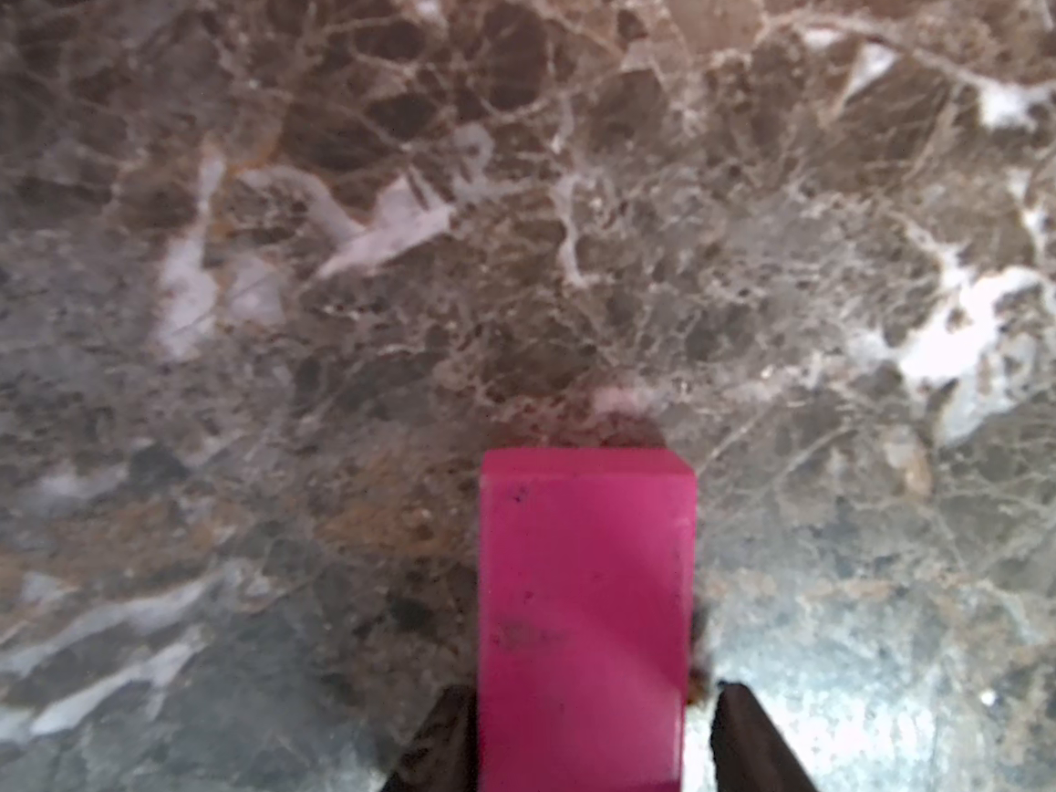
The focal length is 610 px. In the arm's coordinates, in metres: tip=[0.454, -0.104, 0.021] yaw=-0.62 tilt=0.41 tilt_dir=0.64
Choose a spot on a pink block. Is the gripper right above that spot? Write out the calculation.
Pink block: pixel (587, 516)
Going straight down, the gripper lands at: (595, 716)
Offset right in the image: about -0.003 m
Offset up in the image: about 0.033 m
Image right, in the arm's axes = (cos(yaw), sin(yaw)) = (cos(-0.62), sin(-0.62)) = (0.814, -0.581)
Image up, in the arm's axes = (-sin(yaw), cos(yaw)) = (0.581, 0.814)
Move = offset right * image right + offset up * image up = -0.003 * (0.814, -0.581) + 0.033 * (0.581, 0.814) = (0.017, 0.029) m
Goal = tip + move = (0.454, -0.104) + (0.017, 0.029) = (0.471, -0.075) m
Length of the move = sqrt(0.017^2 + 0.029^2) = 0.034 m
Lined up (within 0.02 m)? 0.034 >= 0.02, so no
